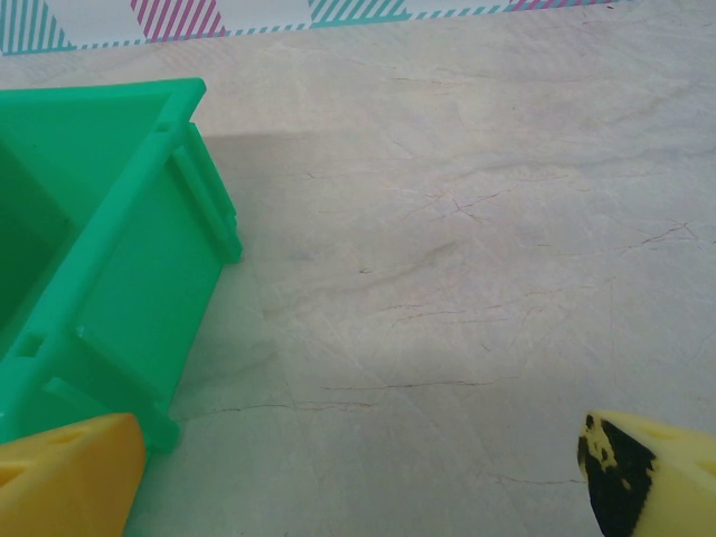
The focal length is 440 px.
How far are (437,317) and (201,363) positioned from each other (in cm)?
10.2

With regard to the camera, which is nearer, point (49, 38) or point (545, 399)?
point (545, 399)

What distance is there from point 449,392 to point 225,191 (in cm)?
12.9

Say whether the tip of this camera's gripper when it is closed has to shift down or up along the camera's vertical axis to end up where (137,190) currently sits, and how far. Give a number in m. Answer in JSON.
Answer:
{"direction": "up", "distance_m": 0.060}

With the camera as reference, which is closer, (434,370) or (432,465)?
(432,465)

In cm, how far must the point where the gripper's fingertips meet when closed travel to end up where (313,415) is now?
7.8

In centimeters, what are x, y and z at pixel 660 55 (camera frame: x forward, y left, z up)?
(28.1, -19.9, 13.8)

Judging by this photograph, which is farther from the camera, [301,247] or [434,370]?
[301,247]

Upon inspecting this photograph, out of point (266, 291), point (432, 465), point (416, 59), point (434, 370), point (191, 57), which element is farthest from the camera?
point (191, 57)

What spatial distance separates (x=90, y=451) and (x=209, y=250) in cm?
13.2

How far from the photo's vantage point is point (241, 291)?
0.208 m

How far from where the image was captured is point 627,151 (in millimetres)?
231

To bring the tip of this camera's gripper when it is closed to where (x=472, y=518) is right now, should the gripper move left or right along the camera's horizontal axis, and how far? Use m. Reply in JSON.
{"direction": "right", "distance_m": 0.036}

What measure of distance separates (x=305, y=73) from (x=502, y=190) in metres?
0.188

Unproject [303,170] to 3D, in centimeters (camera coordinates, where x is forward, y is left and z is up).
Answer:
(25.7, 2.9, 5.8)

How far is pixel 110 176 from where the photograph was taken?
214 mm

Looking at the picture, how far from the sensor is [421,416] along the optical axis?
0.525ft

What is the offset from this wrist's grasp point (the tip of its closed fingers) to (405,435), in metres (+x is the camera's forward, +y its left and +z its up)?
(0.064, -0.017, -0.024)

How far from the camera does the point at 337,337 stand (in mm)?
186

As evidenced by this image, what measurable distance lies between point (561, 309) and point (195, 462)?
0.154 m

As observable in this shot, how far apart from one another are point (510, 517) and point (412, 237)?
12.3cm

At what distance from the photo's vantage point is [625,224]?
0.201 meters

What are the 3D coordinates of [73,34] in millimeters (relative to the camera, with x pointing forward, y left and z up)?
(443, 284, 240)

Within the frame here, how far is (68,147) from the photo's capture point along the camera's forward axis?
20.5 centimetres

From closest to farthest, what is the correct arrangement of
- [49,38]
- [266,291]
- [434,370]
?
[434,370] < [266,291] < [49,38]

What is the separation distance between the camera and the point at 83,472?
2.94 inches

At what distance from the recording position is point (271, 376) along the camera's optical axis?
179 millimetres
